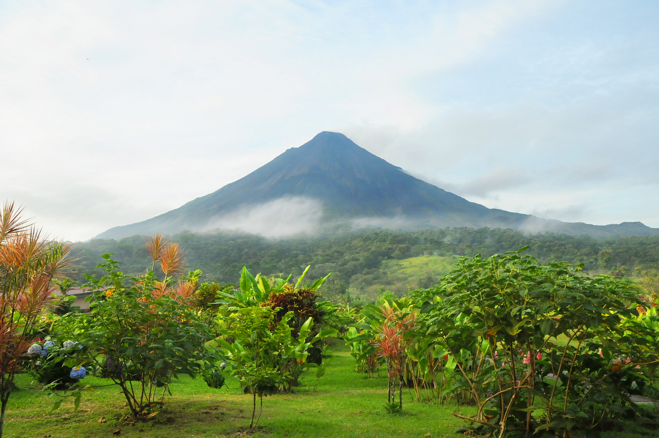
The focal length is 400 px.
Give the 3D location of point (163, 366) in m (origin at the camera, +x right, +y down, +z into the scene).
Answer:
(-1.37, 1.21, 3.29)

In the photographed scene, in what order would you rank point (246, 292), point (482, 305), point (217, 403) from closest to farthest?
point (482, 305) < point (217, 403) < point (246, 292)

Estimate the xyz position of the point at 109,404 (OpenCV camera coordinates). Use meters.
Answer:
(-2.40, 2.03, 4.36)

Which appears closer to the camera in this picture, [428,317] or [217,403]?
[428,317]

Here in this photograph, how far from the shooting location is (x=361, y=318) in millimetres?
10297

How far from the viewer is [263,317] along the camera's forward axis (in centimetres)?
382

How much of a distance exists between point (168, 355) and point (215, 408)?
1409 mm

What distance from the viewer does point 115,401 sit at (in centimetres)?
454

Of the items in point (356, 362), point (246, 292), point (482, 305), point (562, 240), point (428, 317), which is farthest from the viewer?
point (562, 240)

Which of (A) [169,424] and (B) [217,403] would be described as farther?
(B) [217,403]

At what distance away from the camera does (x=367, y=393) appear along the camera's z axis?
568cm

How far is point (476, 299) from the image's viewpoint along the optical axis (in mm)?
2984

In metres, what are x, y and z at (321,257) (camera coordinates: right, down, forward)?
(-1.37, 6.20, 65.19)

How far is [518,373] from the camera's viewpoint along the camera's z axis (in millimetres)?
3812

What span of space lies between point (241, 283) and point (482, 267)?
13.9ft

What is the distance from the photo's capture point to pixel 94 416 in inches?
152

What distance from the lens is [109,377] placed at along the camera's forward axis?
11.6ft

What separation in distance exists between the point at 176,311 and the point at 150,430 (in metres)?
1.02

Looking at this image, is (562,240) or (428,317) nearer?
(428,317)

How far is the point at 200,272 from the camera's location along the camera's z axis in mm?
12625

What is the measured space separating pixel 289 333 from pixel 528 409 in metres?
2.08

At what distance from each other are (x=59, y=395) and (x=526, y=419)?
12.4ft

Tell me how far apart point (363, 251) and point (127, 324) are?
6388 cm
